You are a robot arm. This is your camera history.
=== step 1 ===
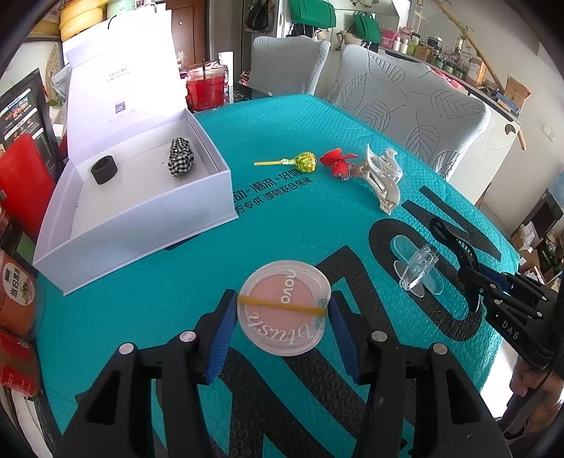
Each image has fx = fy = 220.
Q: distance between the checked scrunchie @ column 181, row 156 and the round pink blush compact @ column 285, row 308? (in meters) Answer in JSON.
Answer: {"result_m": 0.208}
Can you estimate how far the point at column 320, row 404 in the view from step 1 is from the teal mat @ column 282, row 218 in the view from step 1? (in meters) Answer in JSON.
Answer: {"result_m": 0.171}
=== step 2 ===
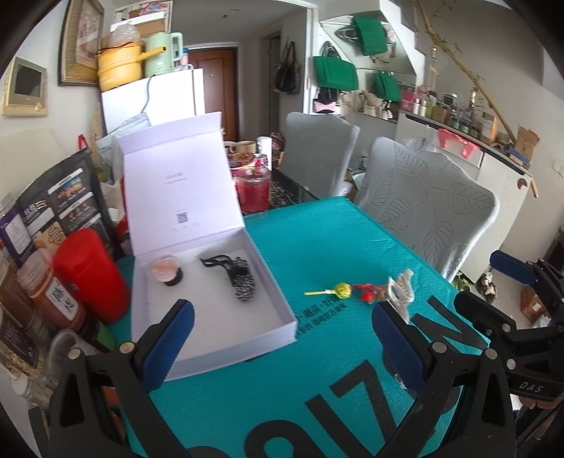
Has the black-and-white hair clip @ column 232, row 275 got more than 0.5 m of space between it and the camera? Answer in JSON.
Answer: {"result": false}
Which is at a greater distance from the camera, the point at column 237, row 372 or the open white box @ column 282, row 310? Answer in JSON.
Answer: {"result": "open white box @ column 282, row 310"}
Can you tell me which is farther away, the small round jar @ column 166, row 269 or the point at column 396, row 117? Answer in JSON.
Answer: {"result": "point at column 396, row 117"}
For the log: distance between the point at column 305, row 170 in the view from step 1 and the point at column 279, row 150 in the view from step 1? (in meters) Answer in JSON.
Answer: {"result_m": 0.064}
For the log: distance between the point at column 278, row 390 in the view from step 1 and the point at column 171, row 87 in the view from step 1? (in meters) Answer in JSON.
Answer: {"result_m": 0.420}
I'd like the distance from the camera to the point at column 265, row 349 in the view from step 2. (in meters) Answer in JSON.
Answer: {"result_m": 0.267}
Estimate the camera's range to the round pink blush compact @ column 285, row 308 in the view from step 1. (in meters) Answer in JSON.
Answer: {"result_m": 0.110}
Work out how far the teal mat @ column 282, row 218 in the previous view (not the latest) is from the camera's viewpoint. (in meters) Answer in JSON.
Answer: {"result_m": 0.218}
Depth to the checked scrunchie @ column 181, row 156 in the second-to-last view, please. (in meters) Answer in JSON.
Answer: {"result_m": 0.220}
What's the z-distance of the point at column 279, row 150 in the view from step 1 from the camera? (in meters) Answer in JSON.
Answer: {"result_m": 0.297}
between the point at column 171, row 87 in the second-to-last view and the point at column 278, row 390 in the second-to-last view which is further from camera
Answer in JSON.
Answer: {"result": "point at column 171, row 87 in the second-to-last view"}
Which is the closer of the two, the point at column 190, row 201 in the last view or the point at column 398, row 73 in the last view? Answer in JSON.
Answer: {"result": "point at column 190, row 201 in the last view"}
